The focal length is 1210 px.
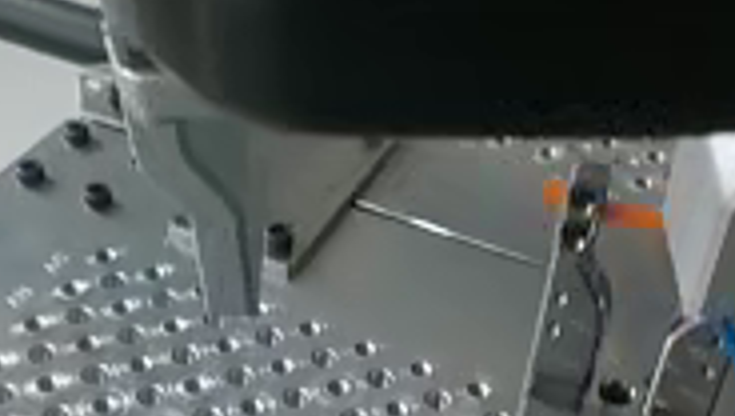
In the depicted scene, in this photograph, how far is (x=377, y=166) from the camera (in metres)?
0.479

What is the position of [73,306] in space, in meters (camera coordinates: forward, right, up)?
(0.405, -0.098, -0.033)

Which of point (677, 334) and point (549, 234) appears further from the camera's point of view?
point (549, 234)

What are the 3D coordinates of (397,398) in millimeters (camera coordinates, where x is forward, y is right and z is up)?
(381, 9, -60)

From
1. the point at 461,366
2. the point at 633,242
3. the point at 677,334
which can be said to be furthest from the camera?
the point at 633,242

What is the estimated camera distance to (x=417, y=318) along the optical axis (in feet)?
1.349

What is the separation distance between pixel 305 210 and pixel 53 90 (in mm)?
1449

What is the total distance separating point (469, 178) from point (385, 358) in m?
0.108

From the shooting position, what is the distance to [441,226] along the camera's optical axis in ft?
1.482

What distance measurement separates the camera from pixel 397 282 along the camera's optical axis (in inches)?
16.75

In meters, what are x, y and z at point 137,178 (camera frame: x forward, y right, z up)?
(0.465, -0.088, 0.011)

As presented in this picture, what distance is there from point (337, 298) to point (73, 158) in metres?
0.127

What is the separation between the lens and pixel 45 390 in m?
0.379

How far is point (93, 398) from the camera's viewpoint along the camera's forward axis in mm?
373

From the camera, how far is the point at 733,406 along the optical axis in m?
0.387

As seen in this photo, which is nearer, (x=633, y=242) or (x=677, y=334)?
(x=677, y=334)

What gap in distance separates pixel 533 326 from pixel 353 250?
0.071m

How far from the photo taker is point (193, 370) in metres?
0.385

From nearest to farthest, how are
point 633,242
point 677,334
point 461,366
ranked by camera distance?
point 677,334
point 461,366
point 633,242

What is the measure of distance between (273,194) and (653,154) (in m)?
0.160

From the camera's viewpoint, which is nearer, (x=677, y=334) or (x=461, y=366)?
(x=677, y=334)

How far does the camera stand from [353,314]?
41.0cm

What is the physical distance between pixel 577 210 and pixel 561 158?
30.0 centimetres
